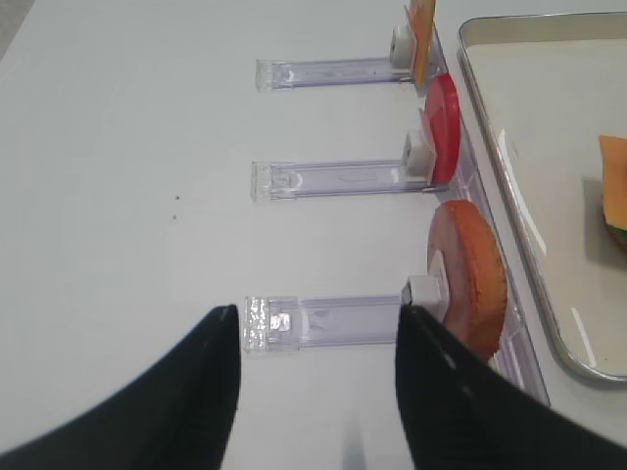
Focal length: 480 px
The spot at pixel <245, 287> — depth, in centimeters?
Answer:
About 36.3 cm
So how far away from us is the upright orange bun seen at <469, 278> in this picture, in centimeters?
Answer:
About 23.9 cm
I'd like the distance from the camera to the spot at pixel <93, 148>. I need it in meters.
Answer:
About 0.461 m
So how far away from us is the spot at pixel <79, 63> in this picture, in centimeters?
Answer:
About 53.7 cm
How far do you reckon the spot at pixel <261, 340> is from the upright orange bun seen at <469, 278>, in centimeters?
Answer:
About 16.1 cm
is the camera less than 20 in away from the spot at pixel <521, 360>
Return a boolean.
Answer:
True
